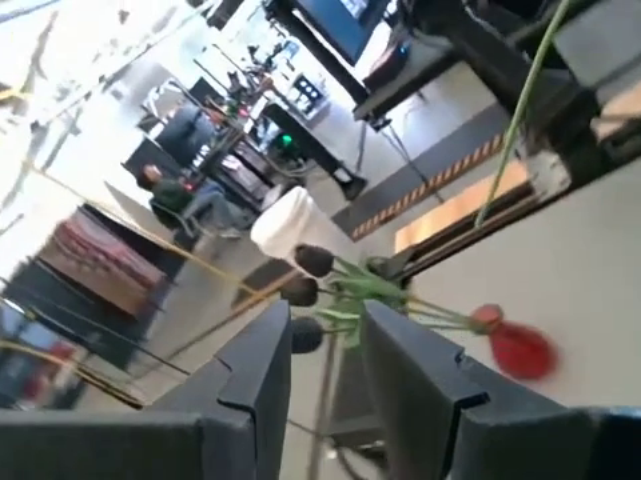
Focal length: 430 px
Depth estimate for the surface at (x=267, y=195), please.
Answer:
About 4813 mm.
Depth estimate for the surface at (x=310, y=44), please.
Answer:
About 1226 mm.
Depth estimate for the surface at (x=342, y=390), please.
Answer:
About 1247 mm.
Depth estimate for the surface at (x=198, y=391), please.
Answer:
About 60 mm.
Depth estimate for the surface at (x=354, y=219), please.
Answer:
About 3292 mm.
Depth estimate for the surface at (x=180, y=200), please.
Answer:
About 4601 mm.
